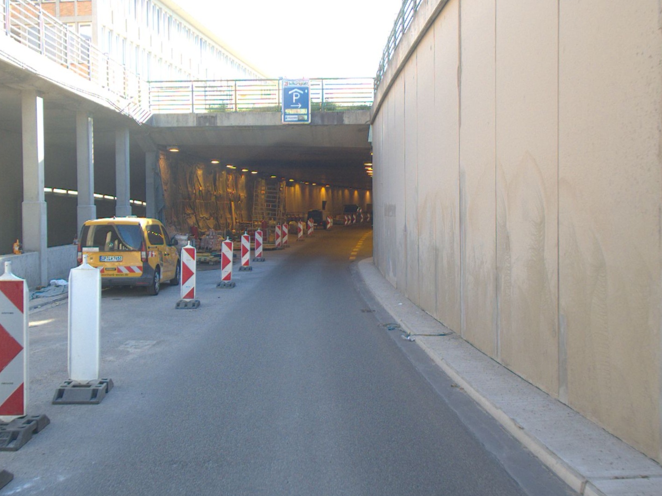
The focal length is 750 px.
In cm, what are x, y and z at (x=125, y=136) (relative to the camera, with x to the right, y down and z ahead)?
(-731, -378, 2631)

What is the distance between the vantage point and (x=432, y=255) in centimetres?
1339

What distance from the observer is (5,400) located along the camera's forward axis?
5.25 meters

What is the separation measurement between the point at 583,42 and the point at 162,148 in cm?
2627

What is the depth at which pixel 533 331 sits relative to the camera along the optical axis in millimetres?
7551

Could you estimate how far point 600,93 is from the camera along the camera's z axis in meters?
5.83

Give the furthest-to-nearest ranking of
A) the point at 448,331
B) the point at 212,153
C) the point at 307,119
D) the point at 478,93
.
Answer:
the point at 212,153 > the point at 307,119 > the point at 448,331 > the point at 478,93

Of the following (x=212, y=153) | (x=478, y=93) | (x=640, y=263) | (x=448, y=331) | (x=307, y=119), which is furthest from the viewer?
(x=212, y=153)

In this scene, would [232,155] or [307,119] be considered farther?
[232,155]

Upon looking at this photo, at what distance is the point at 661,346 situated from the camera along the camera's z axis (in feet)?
16.4

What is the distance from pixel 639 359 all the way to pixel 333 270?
20.5 m

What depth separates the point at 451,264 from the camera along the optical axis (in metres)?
11.6

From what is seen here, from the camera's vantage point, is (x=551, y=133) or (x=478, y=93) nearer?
(x=551, y=133)

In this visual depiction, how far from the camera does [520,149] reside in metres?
7.83

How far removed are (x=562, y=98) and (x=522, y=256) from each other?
1.82m

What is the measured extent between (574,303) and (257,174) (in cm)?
5076

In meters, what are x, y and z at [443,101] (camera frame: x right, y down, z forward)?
(1.77, -2.19, 11.87)

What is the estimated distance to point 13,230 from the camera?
27731 millimetres

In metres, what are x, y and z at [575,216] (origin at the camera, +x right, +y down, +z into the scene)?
(2.06, -0.25, 6.42)

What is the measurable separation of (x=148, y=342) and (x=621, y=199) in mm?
7011

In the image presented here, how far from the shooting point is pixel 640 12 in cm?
519

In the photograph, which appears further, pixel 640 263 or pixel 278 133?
pixel 278 133

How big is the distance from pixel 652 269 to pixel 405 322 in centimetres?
780
